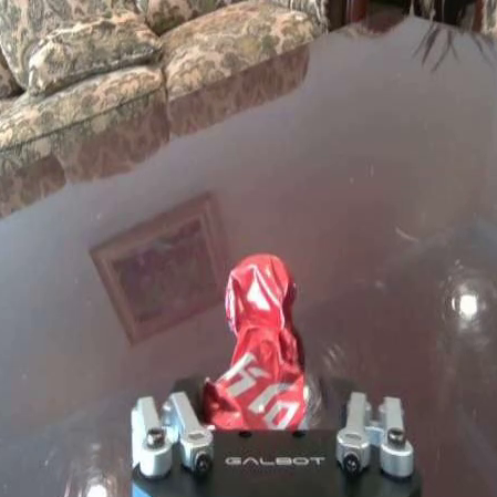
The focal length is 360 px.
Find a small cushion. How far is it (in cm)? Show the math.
Position in the image: (102, 43)
Edges: (29, 67), (149, 30)
Span in the image = √((149 − 29)² + (67 − 30)²) = 126 px
Physical span ≈ 38.8 cm
Depth = focal length × physical span ÷ span in the image = 360 × 38.8 ÷ 126 = 110.9 cm
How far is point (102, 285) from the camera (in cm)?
42.2
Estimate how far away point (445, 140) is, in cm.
44.2
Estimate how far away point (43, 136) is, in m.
1.014
